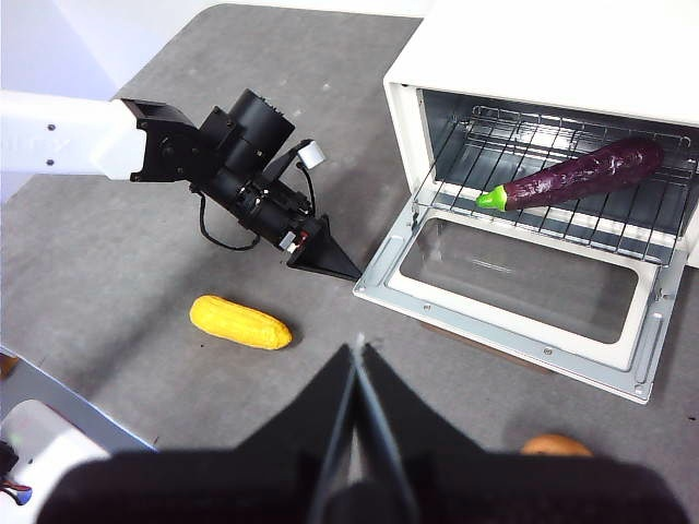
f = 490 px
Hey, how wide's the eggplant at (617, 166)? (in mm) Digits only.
37
